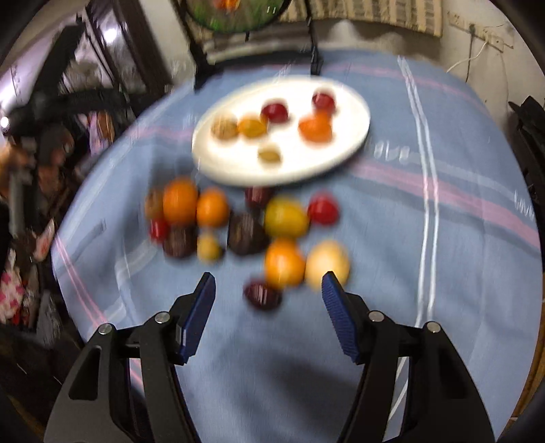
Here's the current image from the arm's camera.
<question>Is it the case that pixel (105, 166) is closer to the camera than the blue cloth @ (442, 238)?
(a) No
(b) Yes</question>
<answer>a</answer>
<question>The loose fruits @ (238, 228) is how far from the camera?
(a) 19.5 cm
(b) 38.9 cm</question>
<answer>a</answer>
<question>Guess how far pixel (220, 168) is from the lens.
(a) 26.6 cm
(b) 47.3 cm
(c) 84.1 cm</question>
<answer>a</answer>
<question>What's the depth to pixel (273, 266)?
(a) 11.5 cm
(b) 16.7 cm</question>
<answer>b</answer>
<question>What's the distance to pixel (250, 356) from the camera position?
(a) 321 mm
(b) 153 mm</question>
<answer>b</answer>
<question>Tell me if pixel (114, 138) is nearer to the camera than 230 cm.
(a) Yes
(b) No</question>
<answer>a</answer>
